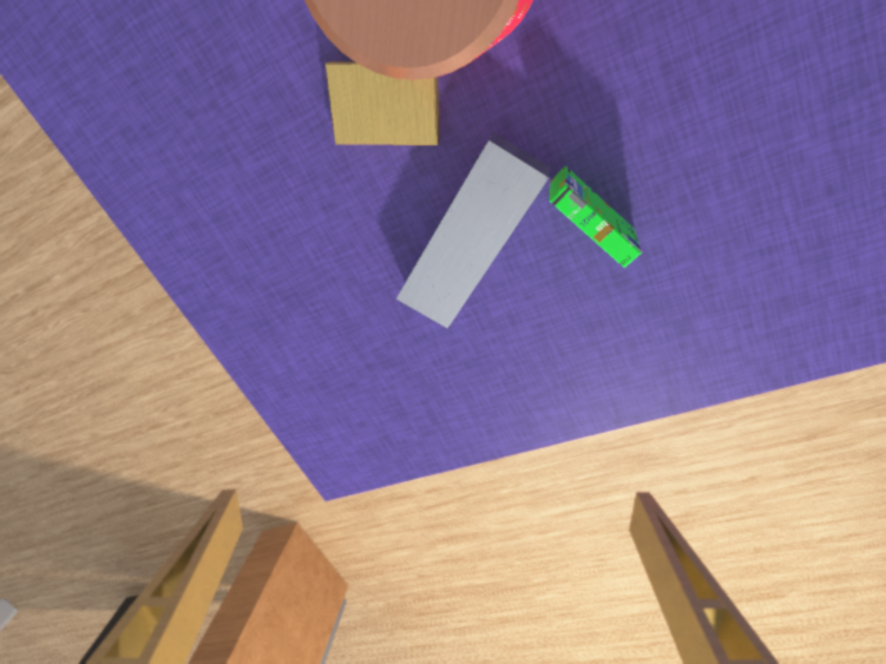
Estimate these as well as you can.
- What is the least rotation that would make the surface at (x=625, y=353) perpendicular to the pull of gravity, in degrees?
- 0 deg
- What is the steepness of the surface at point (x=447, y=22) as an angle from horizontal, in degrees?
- 0 deg
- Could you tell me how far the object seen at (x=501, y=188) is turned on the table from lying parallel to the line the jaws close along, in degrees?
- 62 deg
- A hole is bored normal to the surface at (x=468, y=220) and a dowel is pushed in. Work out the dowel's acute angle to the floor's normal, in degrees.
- 0 deg
